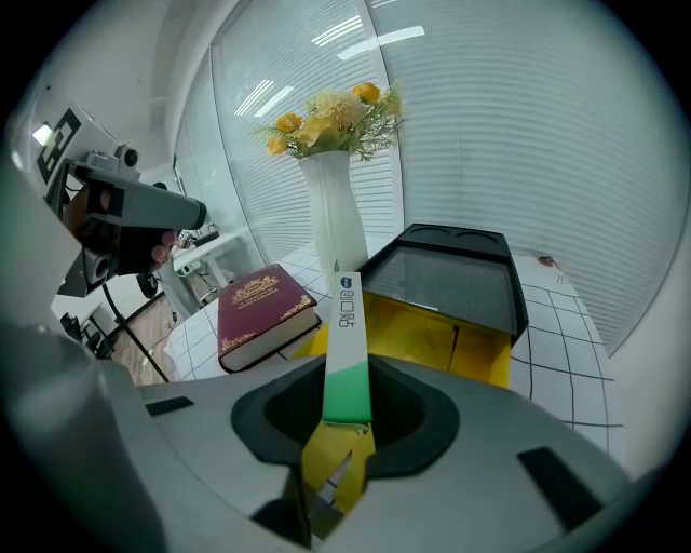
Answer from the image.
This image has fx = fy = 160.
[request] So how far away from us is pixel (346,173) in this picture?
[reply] Approx. 21.0 centimetres
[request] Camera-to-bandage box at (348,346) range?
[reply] Approx. 9.7 centimetres
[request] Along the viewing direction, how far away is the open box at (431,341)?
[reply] Approx. 18.8 centimetres
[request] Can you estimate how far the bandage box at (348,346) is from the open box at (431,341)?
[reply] Approx. 14.8 centimetres
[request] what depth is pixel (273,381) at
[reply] Approx. 6.3 centimetres
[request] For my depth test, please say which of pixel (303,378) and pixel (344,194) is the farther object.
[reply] Pixel (344,194)
